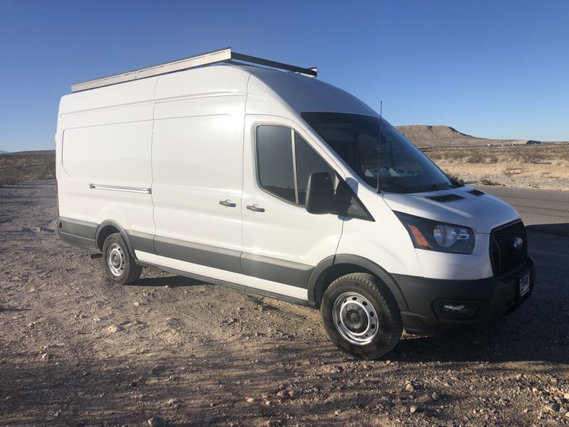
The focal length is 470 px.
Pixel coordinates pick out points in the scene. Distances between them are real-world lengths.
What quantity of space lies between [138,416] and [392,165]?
3209mm

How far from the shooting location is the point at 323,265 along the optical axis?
4.38 metres

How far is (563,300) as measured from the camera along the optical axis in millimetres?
5562

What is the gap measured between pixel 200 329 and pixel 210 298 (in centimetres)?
108

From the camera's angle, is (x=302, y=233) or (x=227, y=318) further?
(x=227, y=318)

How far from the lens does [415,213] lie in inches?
154

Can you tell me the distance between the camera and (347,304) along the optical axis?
428cm

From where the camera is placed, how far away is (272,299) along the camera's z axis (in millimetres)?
6020

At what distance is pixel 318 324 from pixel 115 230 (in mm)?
3428

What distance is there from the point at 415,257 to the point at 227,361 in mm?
1891

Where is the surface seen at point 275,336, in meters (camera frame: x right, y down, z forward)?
(-0.09, 1.26, 4.77)

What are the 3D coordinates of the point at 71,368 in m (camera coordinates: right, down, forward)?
(-1.86, 1.35, 4.07)

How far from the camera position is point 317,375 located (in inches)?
154

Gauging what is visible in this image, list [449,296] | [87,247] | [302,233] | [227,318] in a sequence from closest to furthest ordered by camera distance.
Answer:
[449,296] → [302,233] → [227,318] → [87,247]

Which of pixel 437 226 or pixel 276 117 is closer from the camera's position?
pixel 437 226

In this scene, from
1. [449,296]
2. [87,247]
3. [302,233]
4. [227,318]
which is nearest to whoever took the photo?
[449,296]

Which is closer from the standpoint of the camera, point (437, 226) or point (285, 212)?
point (437, 226)

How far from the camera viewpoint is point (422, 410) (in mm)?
3350

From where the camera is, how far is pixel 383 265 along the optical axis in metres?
4.02

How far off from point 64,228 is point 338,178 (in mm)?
5202

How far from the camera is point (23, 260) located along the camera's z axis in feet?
26.5

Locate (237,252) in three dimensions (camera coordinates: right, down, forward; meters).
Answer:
(-0.51, 0.43, 5.12)

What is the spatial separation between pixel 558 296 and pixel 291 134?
3.89 metres
